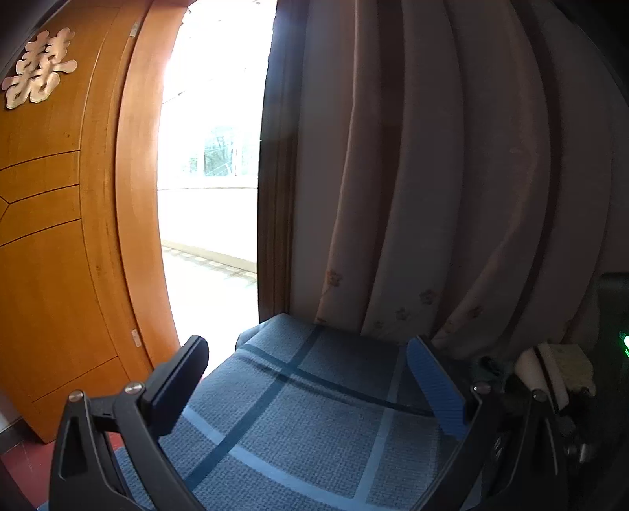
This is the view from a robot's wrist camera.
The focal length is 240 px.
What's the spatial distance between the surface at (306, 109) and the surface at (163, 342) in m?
about 1.161 m
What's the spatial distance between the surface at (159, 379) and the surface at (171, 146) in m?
about 3.231 m
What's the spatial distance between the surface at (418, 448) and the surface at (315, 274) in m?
about 0.241 m
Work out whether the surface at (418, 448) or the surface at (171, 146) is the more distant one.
the surface at (171, 146)
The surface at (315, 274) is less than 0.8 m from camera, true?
yes
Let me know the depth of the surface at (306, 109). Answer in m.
about 0.259 m
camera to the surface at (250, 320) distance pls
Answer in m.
about 1.526 m
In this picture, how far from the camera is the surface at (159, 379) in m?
about 0.069 m
